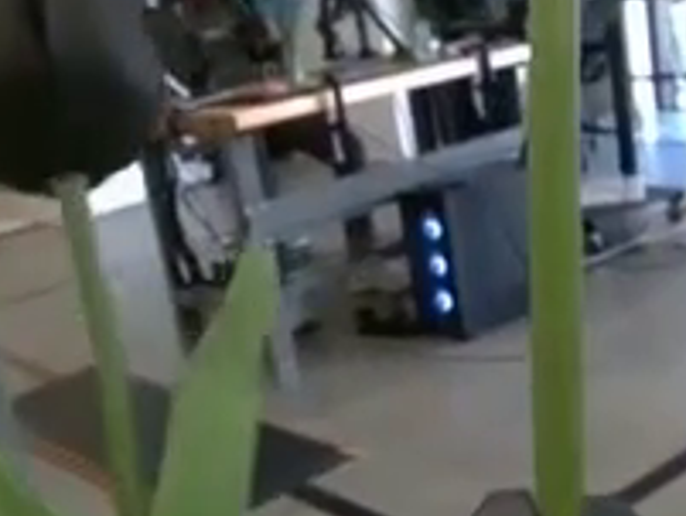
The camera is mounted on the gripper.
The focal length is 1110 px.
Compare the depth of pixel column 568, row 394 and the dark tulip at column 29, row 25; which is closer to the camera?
pixel column 568, row 394
